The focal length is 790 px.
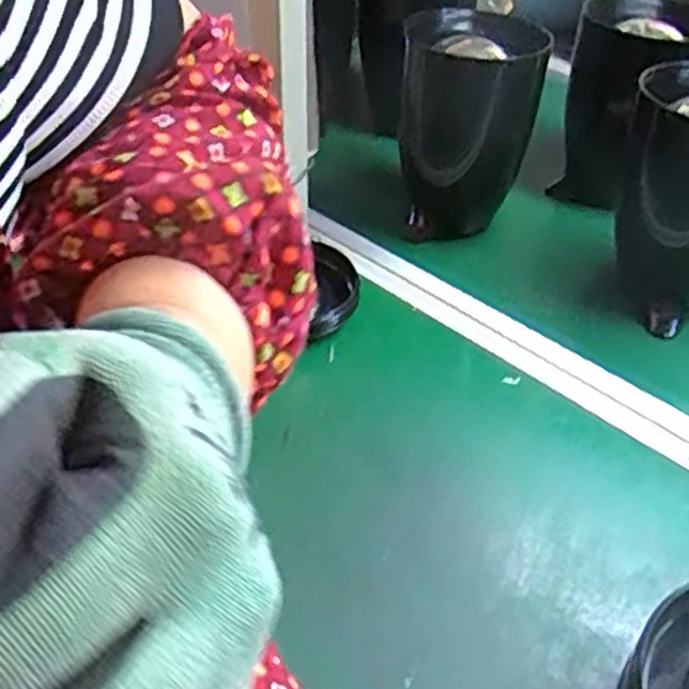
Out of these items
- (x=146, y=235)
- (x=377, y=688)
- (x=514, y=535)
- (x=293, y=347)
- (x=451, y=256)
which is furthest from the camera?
(x=451, y=256)

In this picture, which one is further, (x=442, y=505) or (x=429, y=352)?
(x=429, y=352)

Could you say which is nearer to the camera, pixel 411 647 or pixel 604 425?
pixel 411 647

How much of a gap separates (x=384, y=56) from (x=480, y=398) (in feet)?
1.490

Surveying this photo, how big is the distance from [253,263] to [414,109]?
49.0cm

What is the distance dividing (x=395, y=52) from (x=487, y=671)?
2.140 ft

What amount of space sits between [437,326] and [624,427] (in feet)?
0.553

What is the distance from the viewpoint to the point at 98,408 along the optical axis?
6.14 inches

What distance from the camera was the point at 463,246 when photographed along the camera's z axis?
0.771m

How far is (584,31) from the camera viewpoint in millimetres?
762

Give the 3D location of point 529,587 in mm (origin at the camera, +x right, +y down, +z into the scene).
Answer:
(110, 144, 477)

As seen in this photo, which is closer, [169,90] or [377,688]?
[169,90]

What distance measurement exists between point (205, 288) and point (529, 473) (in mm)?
361

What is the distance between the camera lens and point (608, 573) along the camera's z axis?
482 millimetres

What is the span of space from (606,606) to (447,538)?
0.331ft

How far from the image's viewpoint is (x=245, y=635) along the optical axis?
153 millimetres

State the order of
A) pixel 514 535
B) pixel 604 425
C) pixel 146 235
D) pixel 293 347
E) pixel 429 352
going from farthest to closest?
pixel 429 352
pixel 604 425
pixel 514 535
pixel 293 347
pixel 146 235

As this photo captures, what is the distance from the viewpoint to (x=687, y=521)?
20.33 inches

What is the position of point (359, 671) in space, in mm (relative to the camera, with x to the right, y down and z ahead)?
(8, 174, 433)

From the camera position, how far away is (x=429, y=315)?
0.672m

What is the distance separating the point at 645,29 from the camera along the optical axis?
2.419 feet

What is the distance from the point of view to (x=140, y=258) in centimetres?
24.8

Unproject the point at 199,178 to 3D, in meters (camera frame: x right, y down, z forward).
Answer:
(-0.045, -0.052, 0.245)
